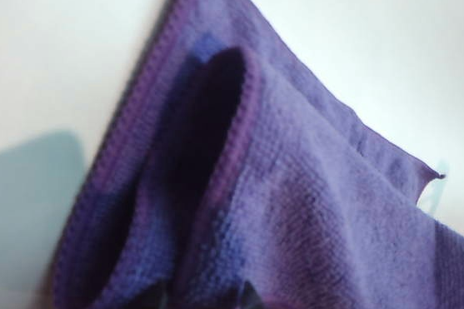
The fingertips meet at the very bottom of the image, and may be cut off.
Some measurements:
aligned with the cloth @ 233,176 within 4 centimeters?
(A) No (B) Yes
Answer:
B
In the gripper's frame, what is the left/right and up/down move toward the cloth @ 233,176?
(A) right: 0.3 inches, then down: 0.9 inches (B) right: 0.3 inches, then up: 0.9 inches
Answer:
B
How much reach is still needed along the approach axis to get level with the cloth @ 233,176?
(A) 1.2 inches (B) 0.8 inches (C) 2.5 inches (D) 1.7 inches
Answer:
B
